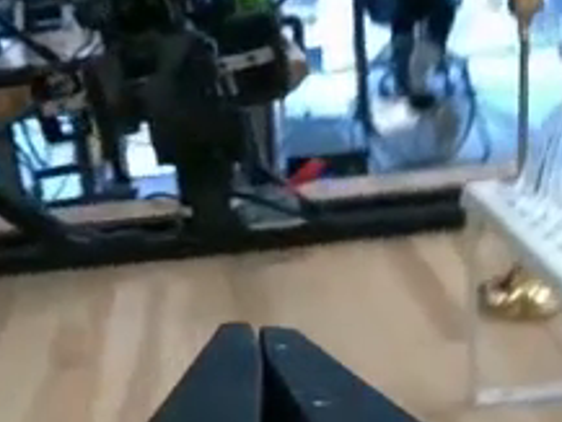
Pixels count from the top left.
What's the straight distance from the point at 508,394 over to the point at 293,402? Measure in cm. 47.1 cm
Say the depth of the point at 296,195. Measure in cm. 81.7 cm
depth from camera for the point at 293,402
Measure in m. 0.083 m
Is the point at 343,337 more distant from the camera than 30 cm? yes
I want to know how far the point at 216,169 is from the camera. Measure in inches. 29.9 in
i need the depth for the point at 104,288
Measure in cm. 71.8 cm
